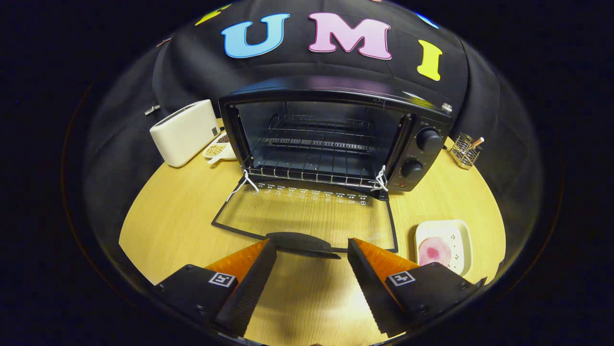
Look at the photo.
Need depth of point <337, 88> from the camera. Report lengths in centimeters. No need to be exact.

Approx. 16cm

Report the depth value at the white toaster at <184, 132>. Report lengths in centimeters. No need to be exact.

Approx. 30cm

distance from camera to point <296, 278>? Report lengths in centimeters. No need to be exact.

Approx. 17cm

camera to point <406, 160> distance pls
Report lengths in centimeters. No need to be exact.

Approx. 21cm

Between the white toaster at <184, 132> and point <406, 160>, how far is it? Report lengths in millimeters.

Approx. 513mm

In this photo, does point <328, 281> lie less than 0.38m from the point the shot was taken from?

Yes

